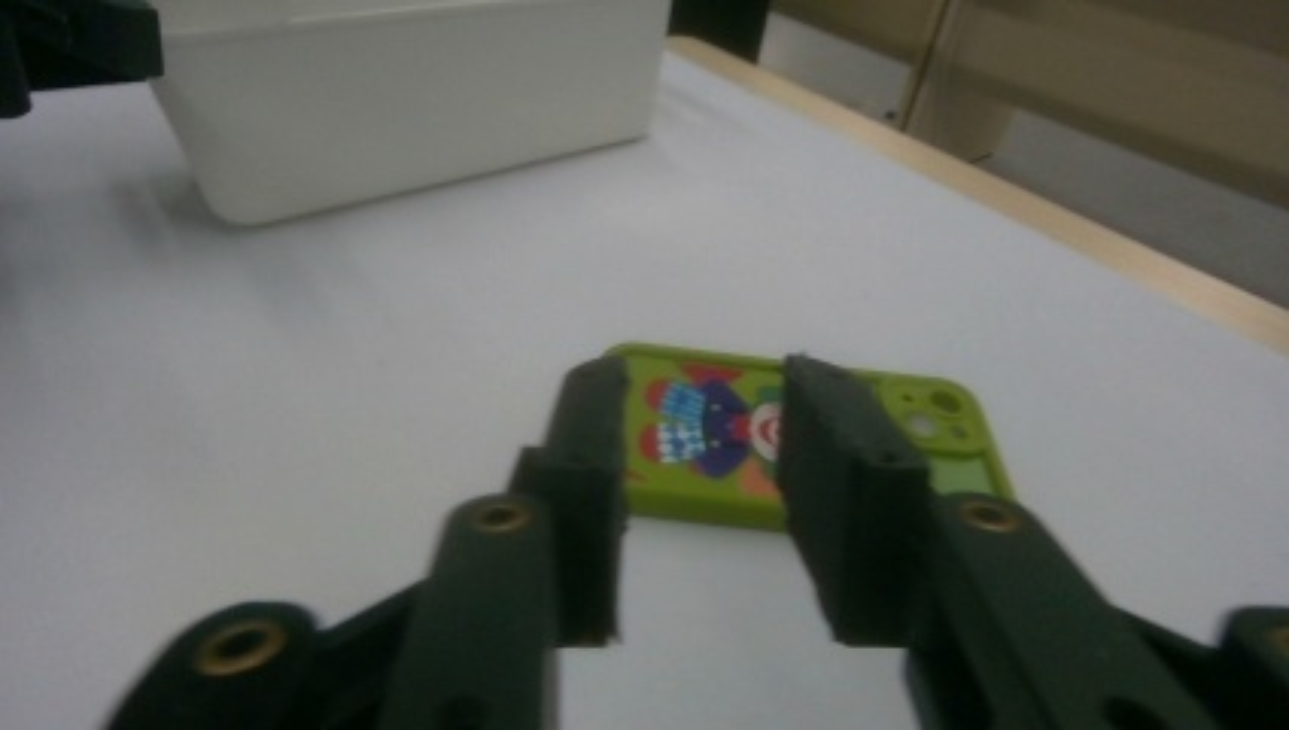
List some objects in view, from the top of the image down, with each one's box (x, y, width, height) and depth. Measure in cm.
white plastic bin: [152, 0, 517, 225]; 29.8 cm
green toy phone: [608, 344, 404, 185]; 23.9 cm

